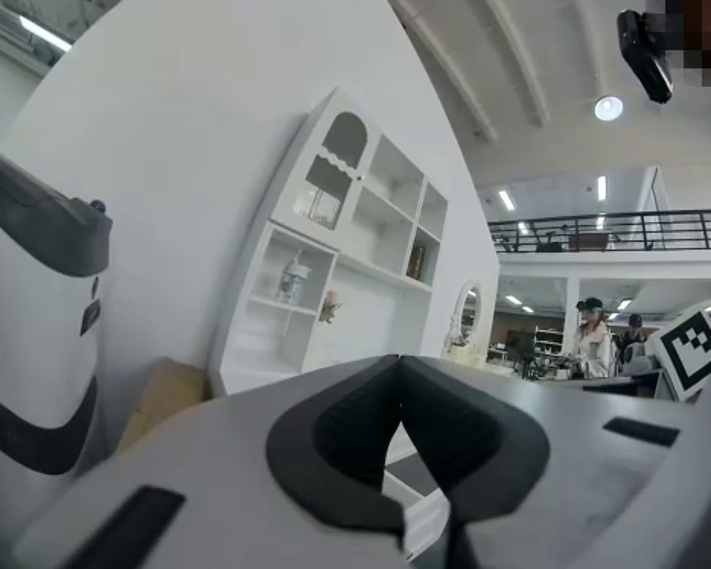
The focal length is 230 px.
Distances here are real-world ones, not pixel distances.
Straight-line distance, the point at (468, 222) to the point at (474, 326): 3.7 ft.
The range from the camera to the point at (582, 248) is 10.9 ft.
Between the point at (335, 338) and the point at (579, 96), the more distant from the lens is the point at (579, 96).
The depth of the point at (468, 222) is 6.8 ft.
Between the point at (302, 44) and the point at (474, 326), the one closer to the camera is the point at (302, 44).
